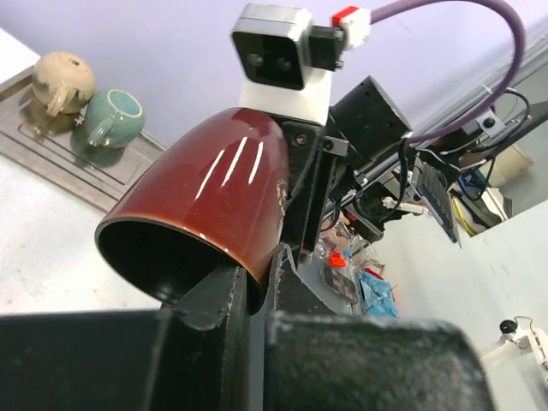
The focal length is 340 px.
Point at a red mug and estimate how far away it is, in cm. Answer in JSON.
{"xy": [206, 209], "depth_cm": 11.1}
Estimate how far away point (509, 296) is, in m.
2.06
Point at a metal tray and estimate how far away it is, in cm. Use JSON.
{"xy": [46, 145], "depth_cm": 58.4}
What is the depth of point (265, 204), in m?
0.13
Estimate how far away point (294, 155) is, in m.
0.19
